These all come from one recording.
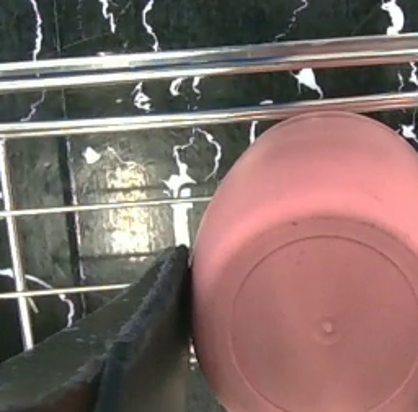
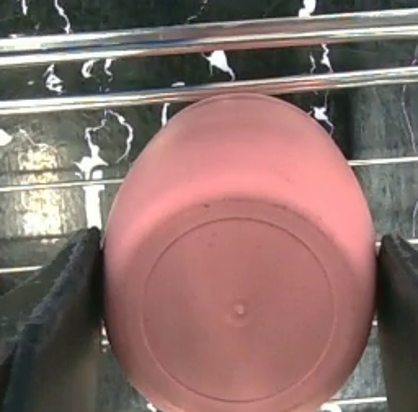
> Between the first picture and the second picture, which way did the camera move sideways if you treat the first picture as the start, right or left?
right
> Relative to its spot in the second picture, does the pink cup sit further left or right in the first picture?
right
